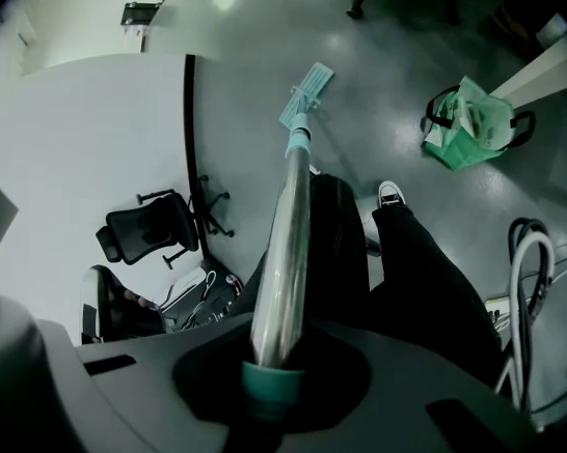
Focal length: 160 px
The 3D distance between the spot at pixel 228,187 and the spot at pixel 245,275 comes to 77.6 cm.
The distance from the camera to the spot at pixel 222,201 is 109.3 cm.
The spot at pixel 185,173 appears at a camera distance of 107.6 cm.
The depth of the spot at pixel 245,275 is 133.2 cm.
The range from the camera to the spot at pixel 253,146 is 76.0 cm.
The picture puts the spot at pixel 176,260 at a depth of 124.6 cm.
